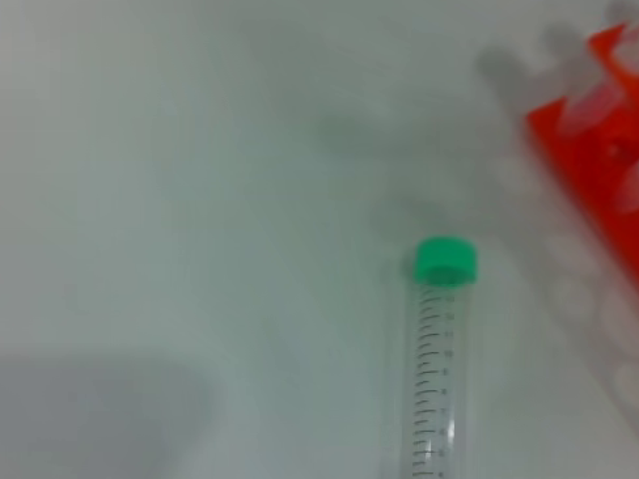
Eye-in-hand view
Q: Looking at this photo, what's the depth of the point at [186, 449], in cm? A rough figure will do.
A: 24 centimeters
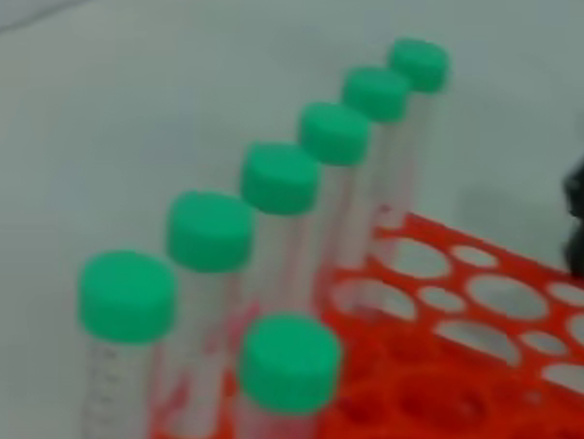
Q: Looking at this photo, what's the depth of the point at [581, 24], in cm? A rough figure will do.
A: 83 centimeters
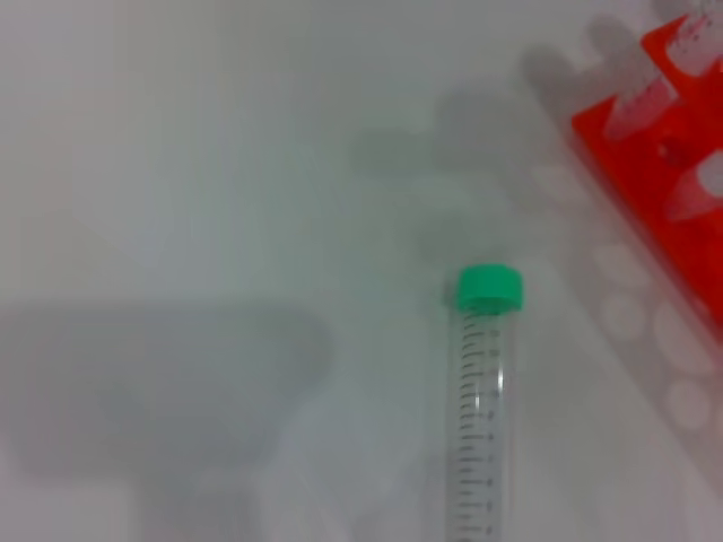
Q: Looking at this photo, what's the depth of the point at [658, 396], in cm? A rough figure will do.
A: 23 centimeters
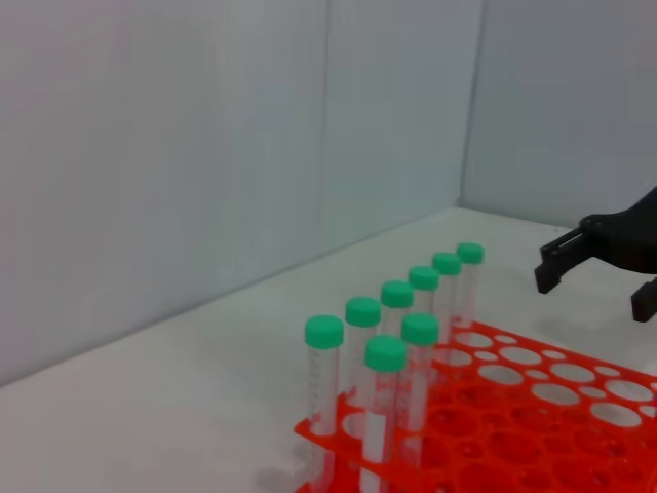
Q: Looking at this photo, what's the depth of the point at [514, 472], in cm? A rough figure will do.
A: 32 centimeters
